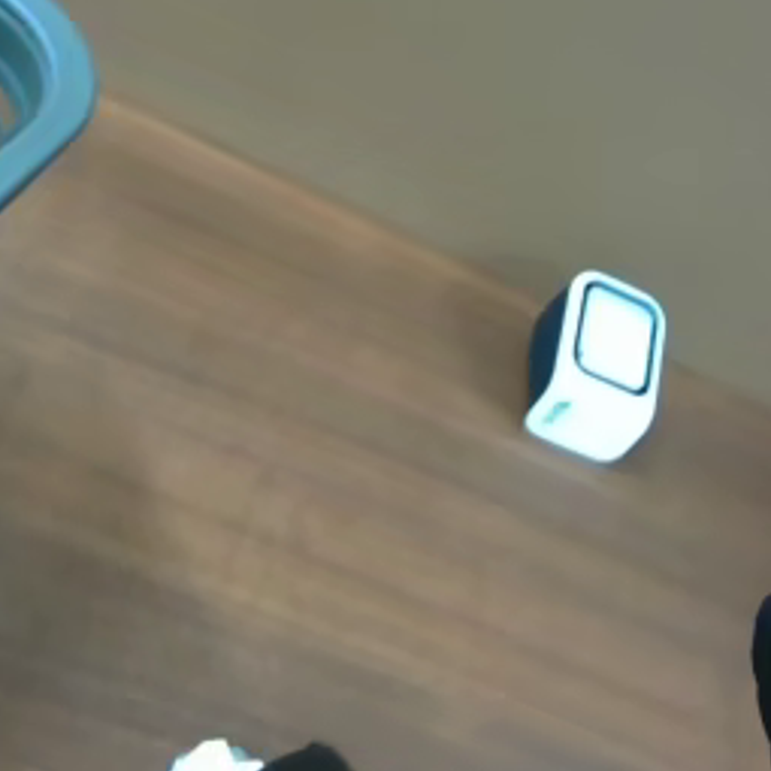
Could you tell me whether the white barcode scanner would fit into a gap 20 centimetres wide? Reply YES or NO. YES
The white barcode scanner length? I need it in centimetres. about 14.2 centimetres
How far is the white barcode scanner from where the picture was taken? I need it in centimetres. about 77.4 centimetres
